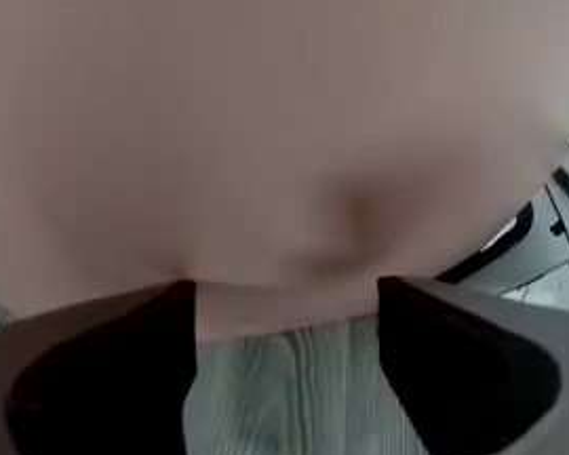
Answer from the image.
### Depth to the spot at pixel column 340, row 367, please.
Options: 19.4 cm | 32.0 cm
19.4 cm

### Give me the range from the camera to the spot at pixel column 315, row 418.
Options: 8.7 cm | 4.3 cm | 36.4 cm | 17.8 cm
17.8 cm

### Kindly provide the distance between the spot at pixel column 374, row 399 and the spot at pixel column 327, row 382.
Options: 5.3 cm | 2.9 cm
2.9 cm

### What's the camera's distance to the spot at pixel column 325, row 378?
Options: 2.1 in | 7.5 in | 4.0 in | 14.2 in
7.5 in

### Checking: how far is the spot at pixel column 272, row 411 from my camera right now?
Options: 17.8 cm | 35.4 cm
17.8 cm

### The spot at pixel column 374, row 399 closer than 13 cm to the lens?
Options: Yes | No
No

